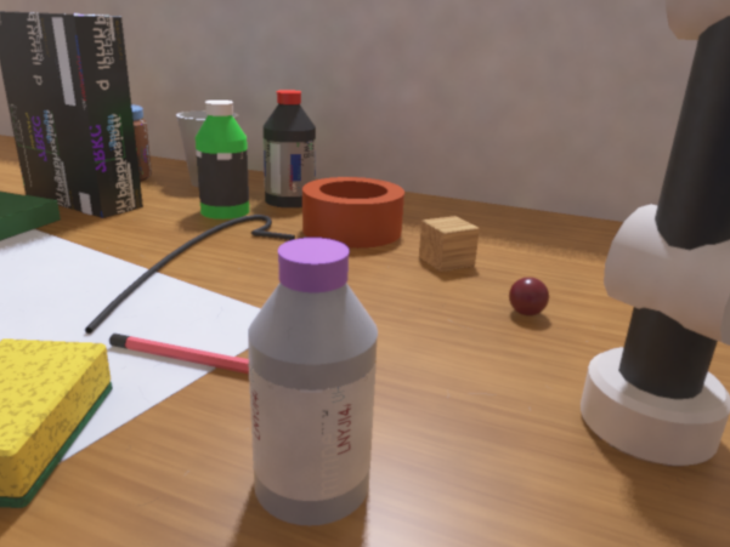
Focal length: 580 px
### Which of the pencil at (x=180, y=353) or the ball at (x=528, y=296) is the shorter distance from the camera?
The pencil

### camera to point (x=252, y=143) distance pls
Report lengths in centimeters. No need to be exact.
Around 89 cm

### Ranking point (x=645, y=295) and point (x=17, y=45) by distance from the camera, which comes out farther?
Point (x=17, y=45)

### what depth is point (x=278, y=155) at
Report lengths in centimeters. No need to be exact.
Around 70 cm

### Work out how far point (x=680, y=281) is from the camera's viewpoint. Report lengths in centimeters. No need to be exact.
Around 28 cm

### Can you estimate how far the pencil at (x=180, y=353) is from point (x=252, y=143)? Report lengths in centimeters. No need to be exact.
Around 56 cm

